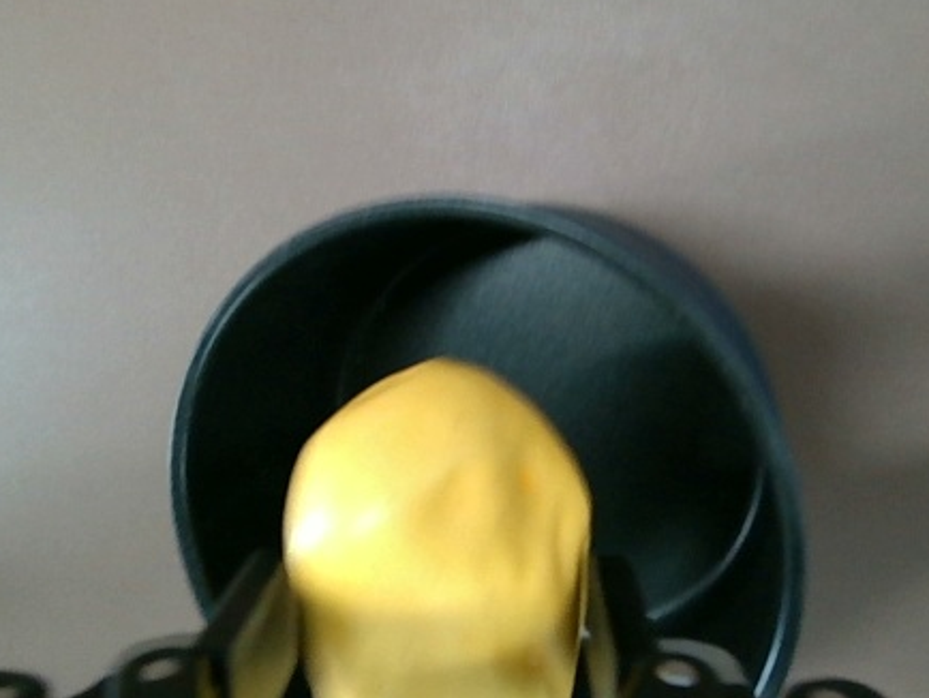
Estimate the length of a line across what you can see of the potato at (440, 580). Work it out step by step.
Physical size ≈ 5.3 cm
Edge pixels: (290, 580), (589, 580)
Size in pixels = 589 − 290 = 299 px
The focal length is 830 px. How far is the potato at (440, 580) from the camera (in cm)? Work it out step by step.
Distance = focal length × physical size ÷ size in pixels = 830 × 5.3 ÷ 299 = 14.7 cm
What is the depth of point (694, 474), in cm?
26.3
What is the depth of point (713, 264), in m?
0.262
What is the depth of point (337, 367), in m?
0.284
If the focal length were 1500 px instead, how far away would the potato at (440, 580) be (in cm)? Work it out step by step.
Distance = focal length × physical size ÷ size in pixels = 1500 × 5.3 ÷ 299 = 26.6 cm
